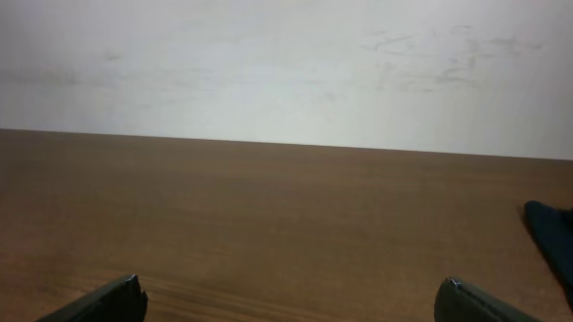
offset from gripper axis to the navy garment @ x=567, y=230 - 32.8 cm to the right, 14.3 cm down
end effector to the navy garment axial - 24.3 cm
